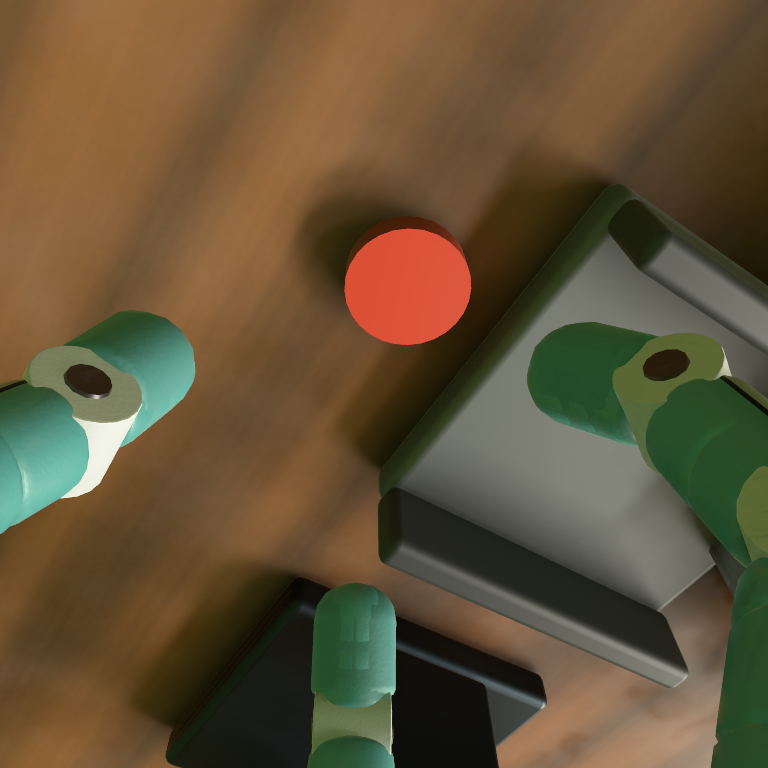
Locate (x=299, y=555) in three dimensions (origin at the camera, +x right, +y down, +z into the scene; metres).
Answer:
(-0.029, 0.058, 0.242)

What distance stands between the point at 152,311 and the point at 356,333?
55 mm

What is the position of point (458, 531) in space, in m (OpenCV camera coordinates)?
(0.022, 0.043, 0.206)

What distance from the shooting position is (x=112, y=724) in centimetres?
29.1

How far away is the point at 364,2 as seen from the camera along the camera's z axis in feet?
0.505

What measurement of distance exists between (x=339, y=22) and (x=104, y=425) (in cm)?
11.4

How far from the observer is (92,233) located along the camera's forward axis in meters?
0.180

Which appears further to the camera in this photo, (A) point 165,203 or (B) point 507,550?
(B) point 507,550

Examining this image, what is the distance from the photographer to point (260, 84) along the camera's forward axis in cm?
16.2

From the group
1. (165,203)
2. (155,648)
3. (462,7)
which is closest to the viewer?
(462,7)

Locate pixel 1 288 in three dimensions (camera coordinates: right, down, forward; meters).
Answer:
(-0.101, -0.025, 0.188)

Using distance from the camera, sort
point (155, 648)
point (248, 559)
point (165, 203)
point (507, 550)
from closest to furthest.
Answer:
point (165, 203)
point (507, 550)
point (248, 559)
point (155, 648)

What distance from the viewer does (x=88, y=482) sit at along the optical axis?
0.089 m

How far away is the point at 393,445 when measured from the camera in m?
0.218

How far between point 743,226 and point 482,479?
0.096 meters

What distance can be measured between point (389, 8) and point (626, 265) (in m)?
0.080

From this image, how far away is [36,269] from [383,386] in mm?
98

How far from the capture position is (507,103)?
0.166 metres

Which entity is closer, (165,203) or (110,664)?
(165,203)

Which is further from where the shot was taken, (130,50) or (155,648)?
(155,648)

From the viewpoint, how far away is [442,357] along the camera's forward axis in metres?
0.202

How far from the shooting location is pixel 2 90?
16.2 centimetres

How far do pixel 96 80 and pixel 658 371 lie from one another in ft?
0.460
